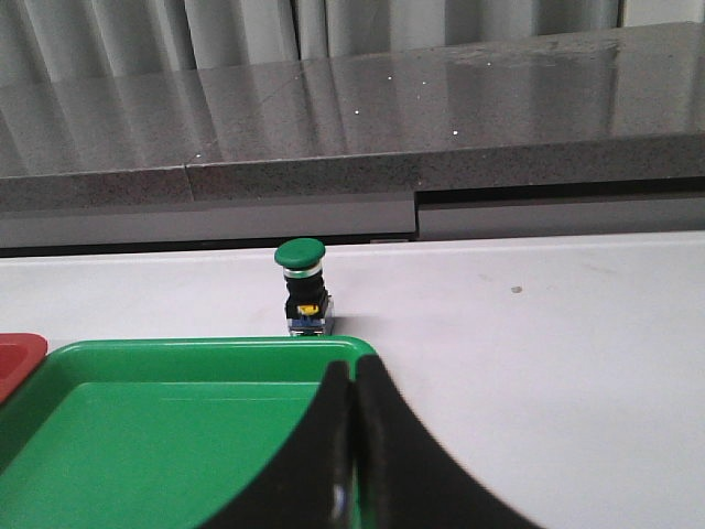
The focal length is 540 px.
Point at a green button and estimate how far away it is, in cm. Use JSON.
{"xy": [297, 254], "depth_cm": 39.7}
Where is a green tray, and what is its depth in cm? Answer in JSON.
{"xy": [133, 434], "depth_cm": 36.0}
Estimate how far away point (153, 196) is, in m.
0.561
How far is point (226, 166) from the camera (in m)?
0.536
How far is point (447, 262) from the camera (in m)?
0.513
